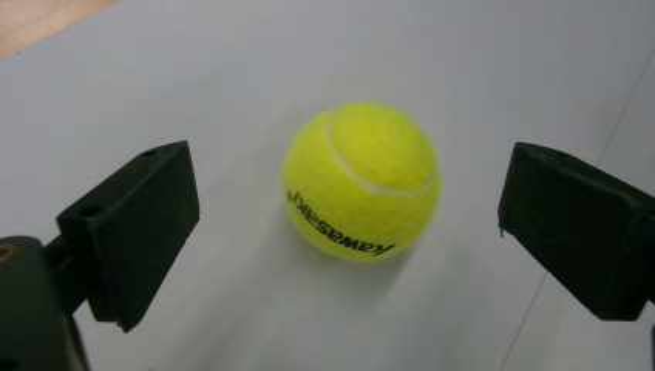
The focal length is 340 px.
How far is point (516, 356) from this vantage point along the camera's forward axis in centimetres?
15.6

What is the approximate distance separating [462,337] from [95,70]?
24.2cm

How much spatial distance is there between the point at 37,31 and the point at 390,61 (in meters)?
0.236

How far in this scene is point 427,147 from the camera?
0.128 meters

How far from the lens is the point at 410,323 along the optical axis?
155mm

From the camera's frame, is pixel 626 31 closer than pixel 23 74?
No

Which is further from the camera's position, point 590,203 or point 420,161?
point 420,161

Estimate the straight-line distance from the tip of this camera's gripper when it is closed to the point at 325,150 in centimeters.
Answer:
1.4

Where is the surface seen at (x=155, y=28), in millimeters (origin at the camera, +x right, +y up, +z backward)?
(-108, 99, -209)

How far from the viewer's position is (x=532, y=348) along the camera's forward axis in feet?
0.519

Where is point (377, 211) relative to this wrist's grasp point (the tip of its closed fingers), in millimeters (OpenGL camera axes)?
(13, -13, -8)

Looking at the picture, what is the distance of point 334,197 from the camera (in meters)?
0.116

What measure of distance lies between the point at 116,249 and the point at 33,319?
0.019 metres

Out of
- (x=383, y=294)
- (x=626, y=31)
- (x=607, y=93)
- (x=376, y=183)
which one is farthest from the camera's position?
(x=626, y=31)

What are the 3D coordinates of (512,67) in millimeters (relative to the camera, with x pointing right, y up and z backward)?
(133, 85, -240)

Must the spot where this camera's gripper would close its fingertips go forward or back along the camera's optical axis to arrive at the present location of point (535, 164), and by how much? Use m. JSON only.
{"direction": "back", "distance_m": 0.027}

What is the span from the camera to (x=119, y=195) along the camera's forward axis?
0.218ft

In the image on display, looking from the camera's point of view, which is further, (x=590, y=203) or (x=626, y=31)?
(x=626, y=31)

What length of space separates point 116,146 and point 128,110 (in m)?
0.023

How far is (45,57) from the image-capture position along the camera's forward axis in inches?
7.43

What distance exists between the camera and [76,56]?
192 mm

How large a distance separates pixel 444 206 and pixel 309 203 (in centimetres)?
9.4

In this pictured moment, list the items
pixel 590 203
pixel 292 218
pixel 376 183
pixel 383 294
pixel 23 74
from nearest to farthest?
pixel 590 203 < pixel 376 183 < pixel 292 218 < pixel 383 294 < pixel 23 74

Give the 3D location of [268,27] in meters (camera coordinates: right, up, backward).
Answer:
(-0.040, 0.106, -0.223)

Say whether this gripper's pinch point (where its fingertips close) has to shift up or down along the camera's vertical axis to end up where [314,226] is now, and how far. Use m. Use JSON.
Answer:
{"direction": "down", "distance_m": 0.020}

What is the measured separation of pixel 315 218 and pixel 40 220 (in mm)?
130

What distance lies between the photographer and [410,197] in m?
0.118
